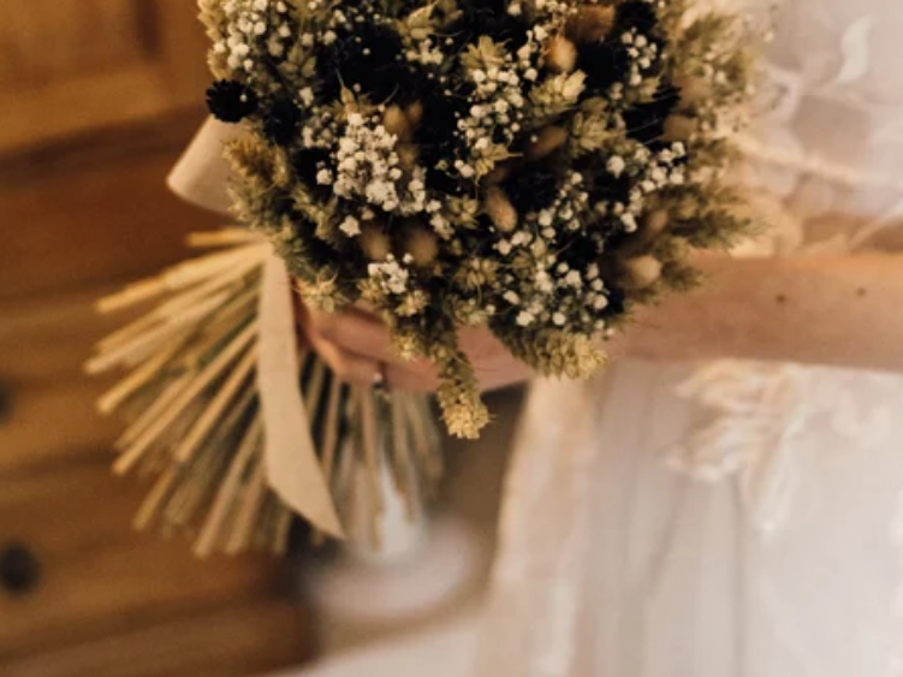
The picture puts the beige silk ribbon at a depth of 93.7 cm.
